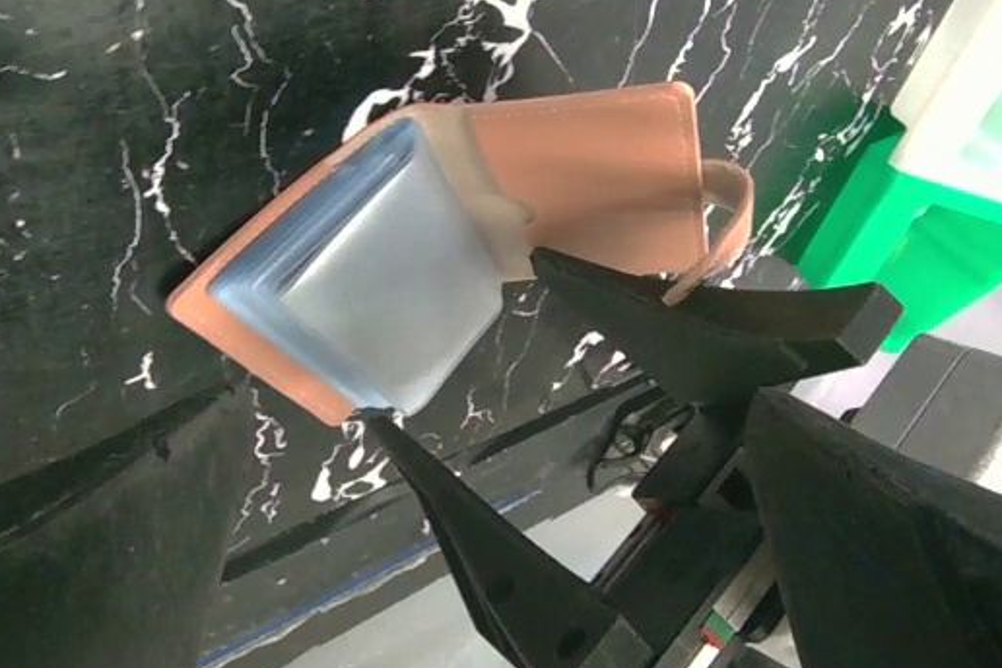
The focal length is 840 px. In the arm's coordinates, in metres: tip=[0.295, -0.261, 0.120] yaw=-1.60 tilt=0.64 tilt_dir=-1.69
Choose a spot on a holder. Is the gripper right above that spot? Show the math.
Holder: pixel (599, 183)
Going straight down, the gripper lands at: (242, 97)
Gap right in the picture ≈ 0.081 m
Gap up in the picture ≈ -0.046 m
Picture right, in the arm's axes = (cos(yaw), sin(yaw)) = (cos(-1.60), sin(-1.60)) = (-0.029, -1.000)
Picture up, in the arm's axes = (-sin(yaw), cos(yaw)) = (1.000, -0.029)
Move = gap right × picture right + gap up × picture up = 0.081 × (-0.029, -1.000) + (-0.046) × (1.000, -0.029) = (-0.048, -0.080) m
Goal = tip + move = (0.295, -0.261) + (-0.048, -0.080) = (0.247, -0.341) m
Distance to move = √((-0.048)² + (-0.080)²) = 0.093 m
Lined up (within 0.02 m)? 0.093 ≥ 0.02, so no
